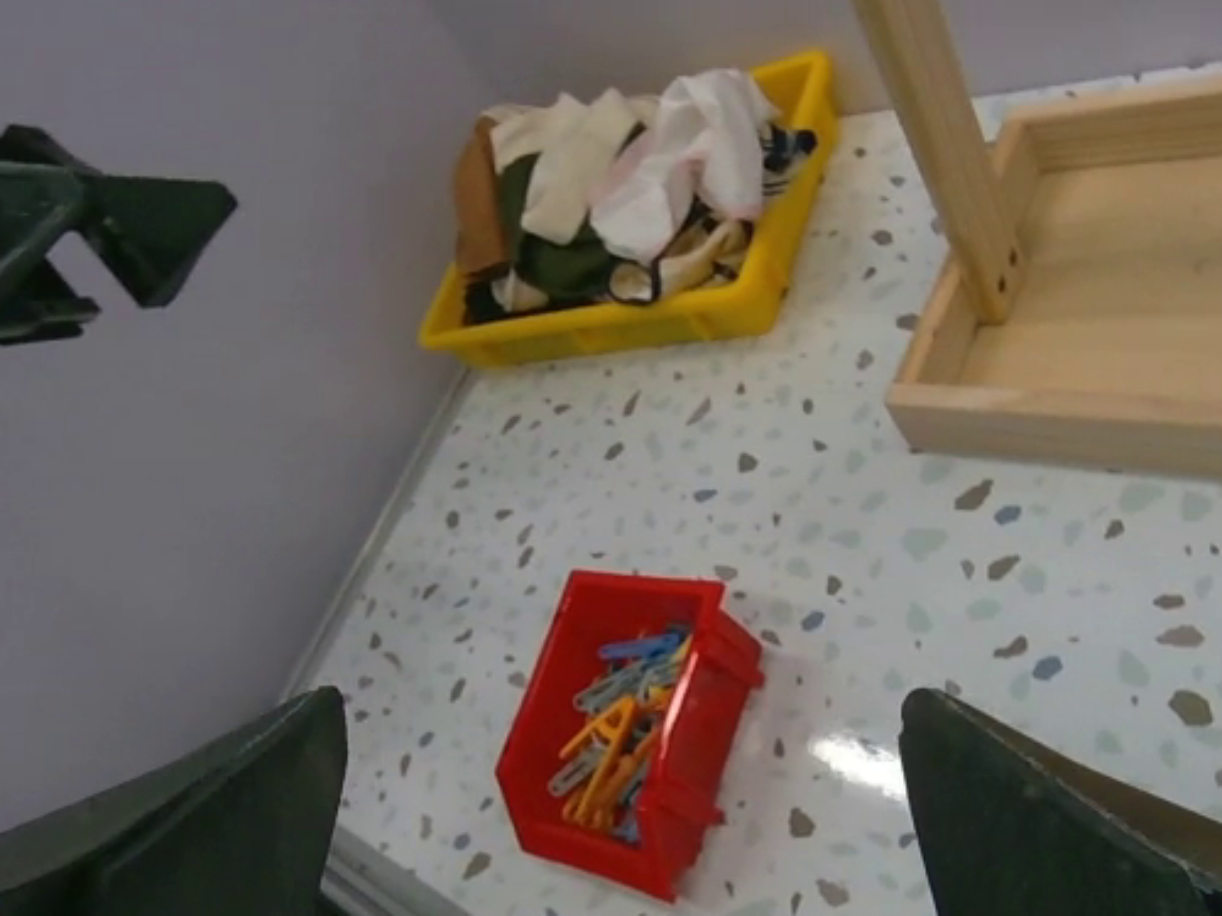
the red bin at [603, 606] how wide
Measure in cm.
13.0 centimetres.

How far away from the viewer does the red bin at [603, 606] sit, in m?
0.629 metres.

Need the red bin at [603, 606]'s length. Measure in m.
0.184 metres.

